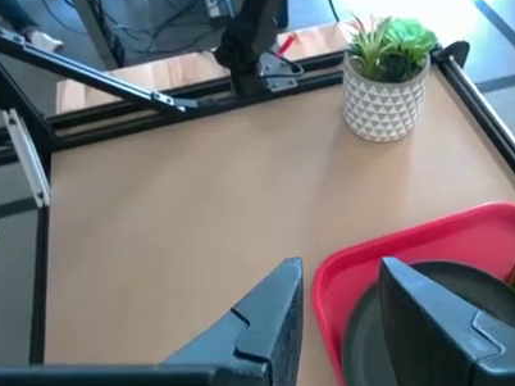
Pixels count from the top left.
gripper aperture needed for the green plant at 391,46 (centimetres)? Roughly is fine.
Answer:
12 cm.
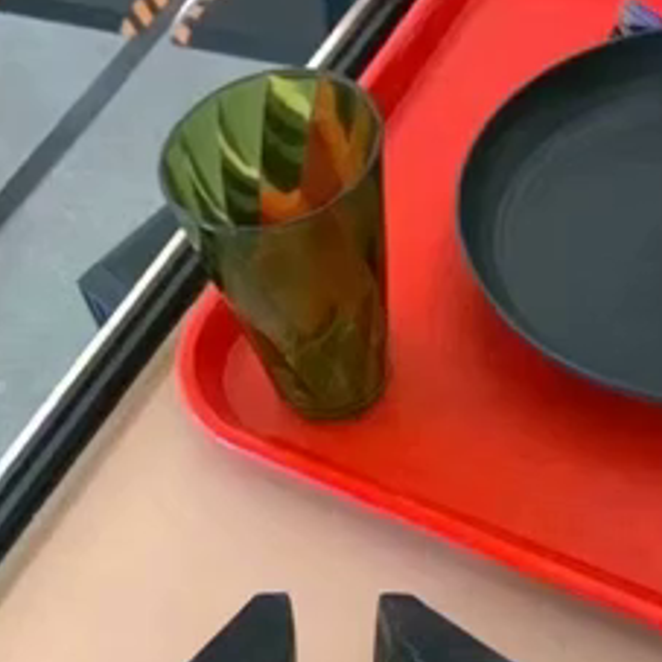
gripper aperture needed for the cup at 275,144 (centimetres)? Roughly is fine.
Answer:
8 cm.
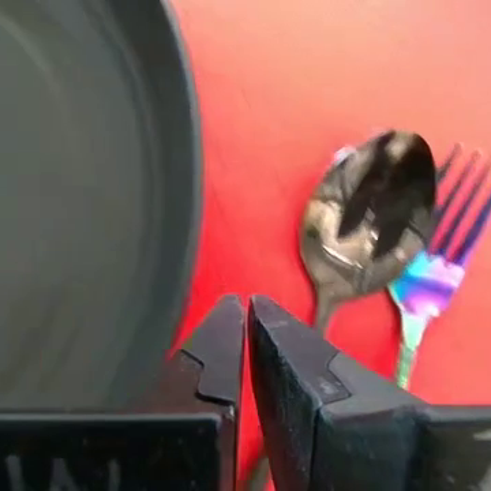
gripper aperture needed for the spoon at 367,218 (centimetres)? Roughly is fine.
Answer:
4 cm.
